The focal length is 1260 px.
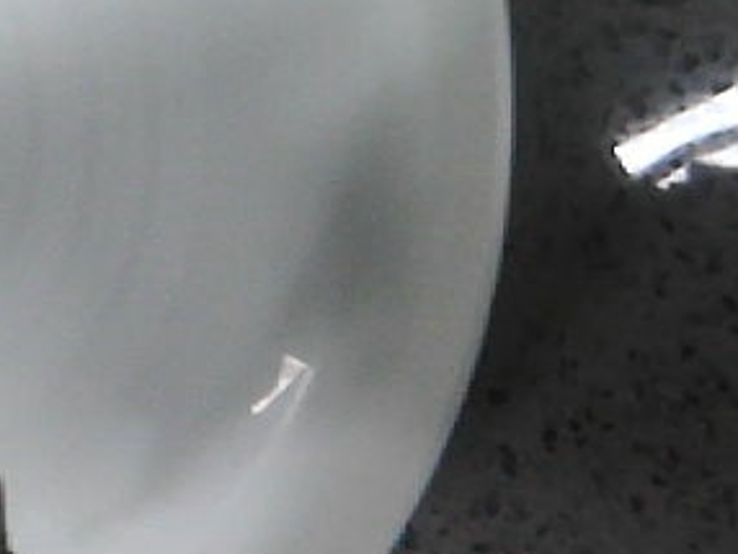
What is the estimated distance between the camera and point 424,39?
140mm

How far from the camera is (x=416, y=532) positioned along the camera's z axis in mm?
155

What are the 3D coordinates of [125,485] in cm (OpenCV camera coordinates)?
(-3.0, 2.6, 15.6)

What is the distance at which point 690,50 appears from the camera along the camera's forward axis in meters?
0.14

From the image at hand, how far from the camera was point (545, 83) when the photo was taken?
142mm

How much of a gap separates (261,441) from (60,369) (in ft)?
0.09

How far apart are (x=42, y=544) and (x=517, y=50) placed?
0.08m

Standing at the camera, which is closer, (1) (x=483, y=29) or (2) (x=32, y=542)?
(1) (x=483, y=29)

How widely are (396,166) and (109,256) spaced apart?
1.41 inches

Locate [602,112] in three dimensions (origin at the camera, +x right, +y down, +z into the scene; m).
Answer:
(0.026, -0.019, 0.142)

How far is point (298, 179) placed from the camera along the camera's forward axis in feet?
0.48

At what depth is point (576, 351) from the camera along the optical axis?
148mm

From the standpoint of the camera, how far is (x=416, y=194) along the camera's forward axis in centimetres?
14.5

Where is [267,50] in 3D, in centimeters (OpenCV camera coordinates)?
(-1.1, -2.6, 14.3)

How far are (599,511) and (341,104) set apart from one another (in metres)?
0.06

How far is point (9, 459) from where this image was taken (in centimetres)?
15.7

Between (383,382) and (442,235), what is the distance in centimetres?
1.9

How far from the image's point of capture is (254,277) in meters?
0.15

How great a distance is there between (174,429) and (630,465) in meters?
0.06
